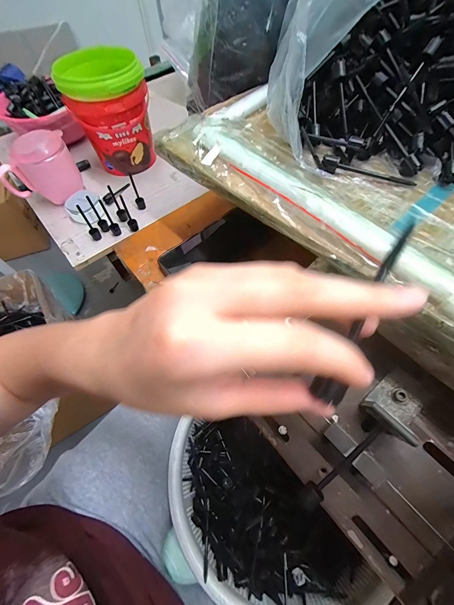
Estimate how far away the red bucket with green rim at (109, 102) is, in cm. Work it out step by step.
Endpoints: (83, 48), (142, 172)
Actual size ≈ 24.8 cm
Size in pixels = sqrt((142 - 83)^2 + (172 - 48)^2) = 137 px
Focal length ≈ 260 px
Depth = focal length * actual size / size in pixels = 260 * 24.8 / 137 = 47.1 cm
